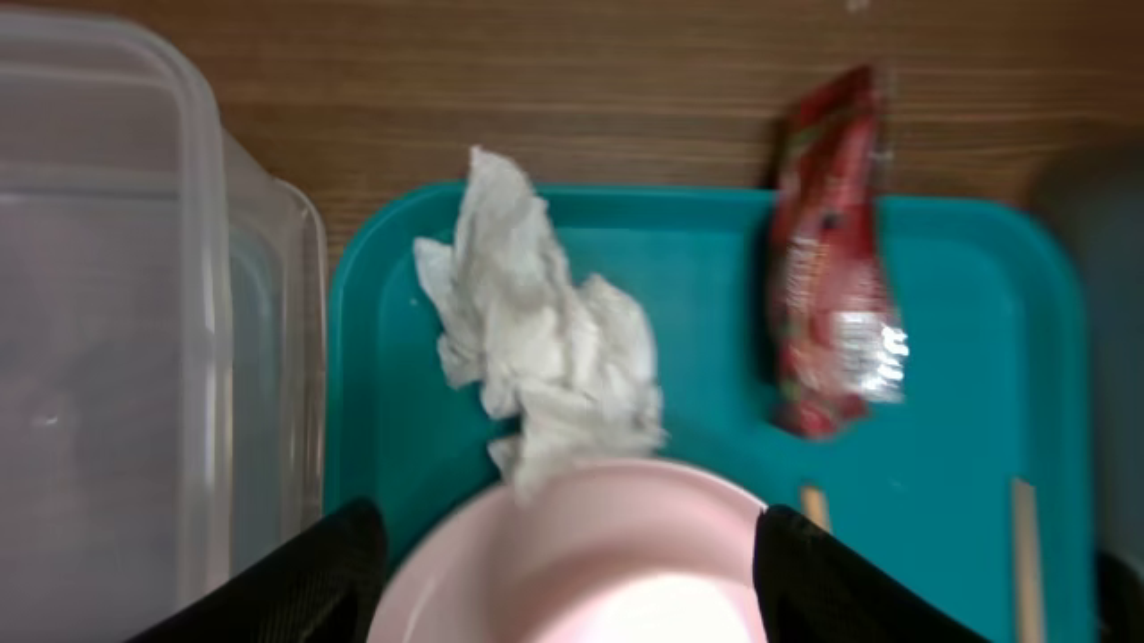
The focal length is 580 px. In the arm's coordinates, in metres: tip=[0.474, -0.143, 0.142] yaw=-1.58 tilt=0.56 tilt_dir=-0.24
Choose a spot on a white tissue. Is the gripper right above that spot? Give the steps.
White tissue: at (546, 338)
Going straight down, the gripper lands at: (527, 447)
Gap right in the picture ≈ 0.006 m
Gap up in the picture ≈ 0.038 m
Picture right, in the arm's axes = (cos(yaw), sin(yaw)) = (cos(-1.58), sin(-1.58)) = (-0.009, -1.000)
Picture up, in the arm's axes = (-sin(yaw), cos(yaw)) = (1.000, -0.009)
Move = gap right * picture right + gap up * picture up = 0.006 * (-0.009, -1.000) + 0.038 * (1.000, -0.009) = (0.038, -0.006) m
Target = tip + move = (0.474, -0.143) + (0.038, -0.006) = (0.512, -0.149) m
Distance to move = sqrt(0.038^2 + (-0.006)^2) = 0.038 m
Lined up (within 0.02 m)? 0.038 >= 0.02, so no
